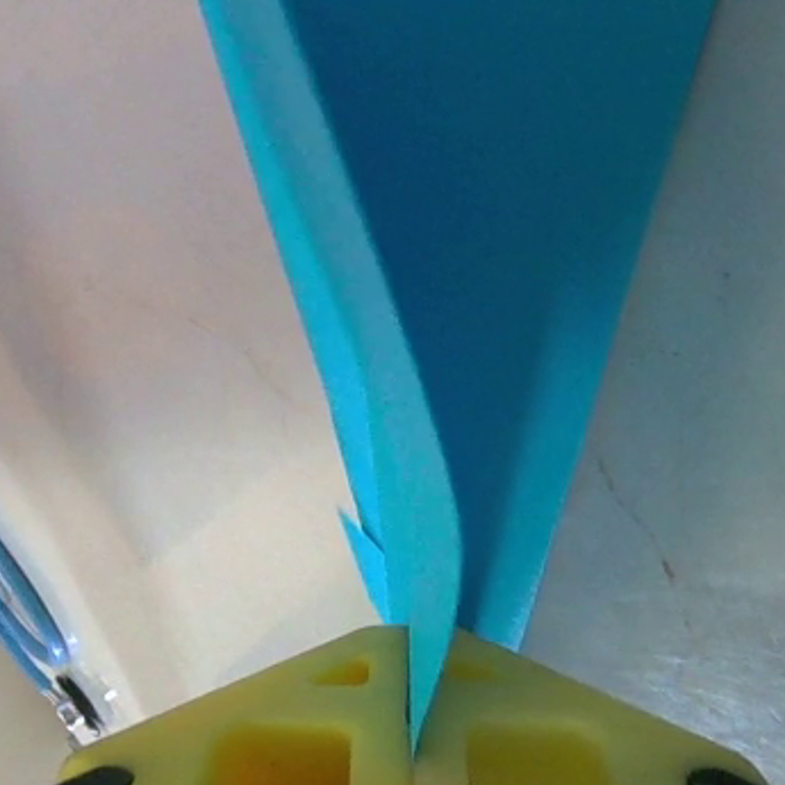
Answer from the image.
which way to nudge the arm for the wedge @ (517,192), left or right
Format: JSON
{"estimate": "right"}
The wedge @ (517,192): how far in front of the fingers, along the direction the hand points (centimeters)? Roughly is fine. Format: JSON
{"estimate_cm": 3}
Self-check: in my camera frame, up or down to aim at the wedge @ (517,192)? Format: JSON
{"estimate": "up"}
